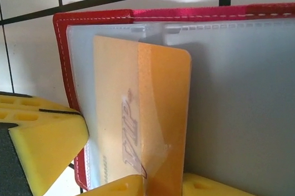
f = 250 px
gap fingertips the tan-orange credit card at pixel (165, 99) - 3.5 centimeters
